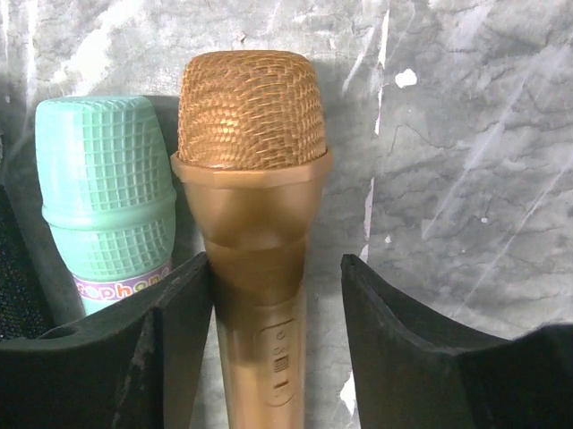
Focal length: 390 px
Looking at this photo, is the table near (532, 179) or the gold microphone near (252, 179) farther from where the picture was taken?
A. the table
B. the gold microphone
A
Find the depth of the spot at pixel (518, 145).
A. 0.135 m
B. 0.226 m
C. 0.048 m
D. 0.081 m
A
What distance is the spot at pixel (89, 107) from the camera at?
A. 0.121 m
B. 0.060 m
A
